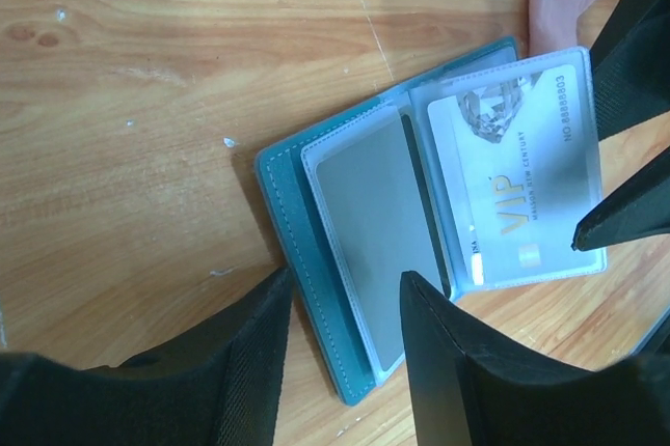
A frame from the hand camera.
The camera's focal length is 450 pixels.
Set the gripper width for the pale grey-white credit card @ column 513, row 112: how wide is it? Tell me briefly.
5.6 cm
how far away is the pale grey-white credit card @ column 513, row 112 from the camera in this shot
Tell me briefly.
Depth: 16.7 cm.
